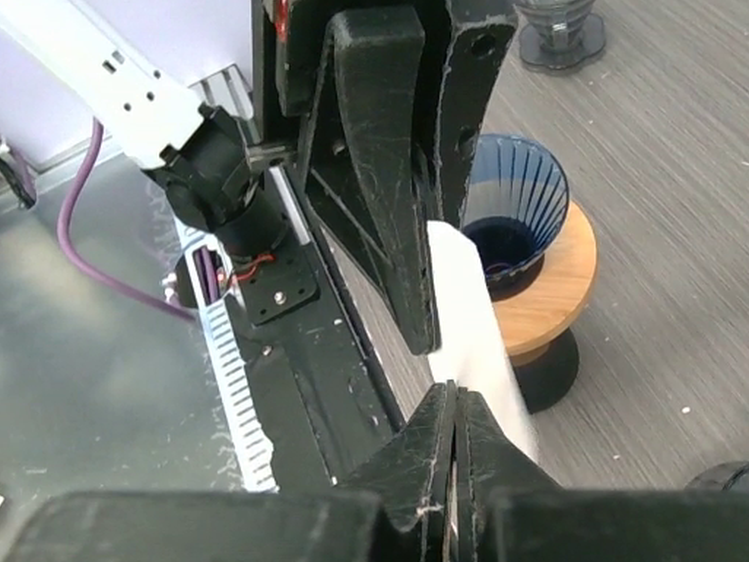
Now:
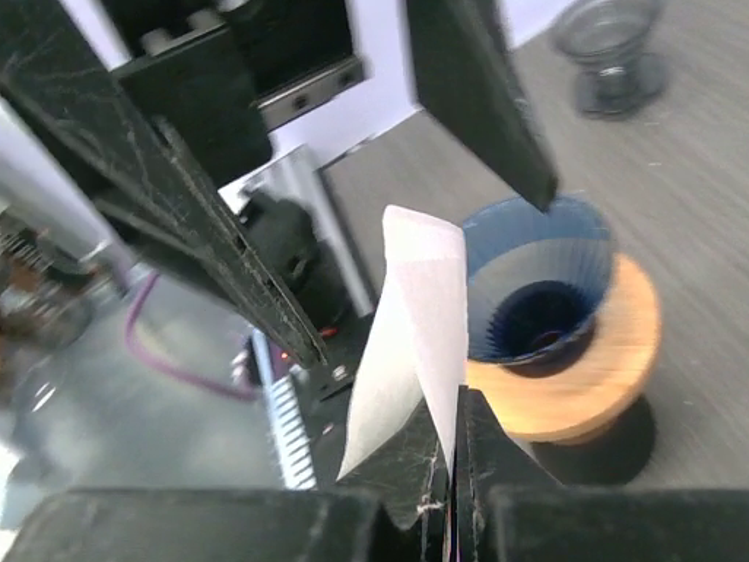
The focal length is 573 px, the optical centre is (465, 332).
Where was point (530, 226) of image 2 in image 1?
[495, 165]
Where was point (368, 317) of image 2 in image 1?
[309, 246]
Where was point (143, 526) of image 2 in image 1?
on the gripper
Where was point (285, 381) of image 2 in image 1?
[221, 303]
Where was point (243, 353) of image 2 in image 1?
[173, 274]
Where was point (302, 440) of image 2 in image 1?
[239, 361]
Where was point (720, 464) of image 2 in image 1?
[630, 392]
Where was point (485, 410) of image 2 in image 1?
on the gripper
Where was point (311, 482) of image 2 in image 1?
[248, 404]
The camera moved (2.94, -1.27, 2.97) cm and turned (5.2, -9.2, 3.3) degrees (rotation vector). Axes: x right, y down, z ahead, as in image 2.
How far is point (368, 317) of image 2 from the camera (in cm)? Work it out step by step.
In image 1: (309, 246)
Lens distortion: small
With the camera's turn undone = (309, 246) rotated by (-5.2, 9.2, -3.3) degrees = (402, 307)
Shift in x = 402 - 368 = 34 px
Pixels from centre = 402 - 465 = -63 px
Depth = (focal length · move right - pixels from centre · move ahead) / shift = (573 · 2.94 - (-63) · 2.97) / 34 = (1684.62 - (-187.11)) / 34 = 1871.73 / 34 = 55.1 cm
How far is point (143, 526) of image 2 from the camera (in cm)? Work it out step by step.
In image 1: it moves with the camera, so can't triangulate
Depth ≈ 3.3 cm
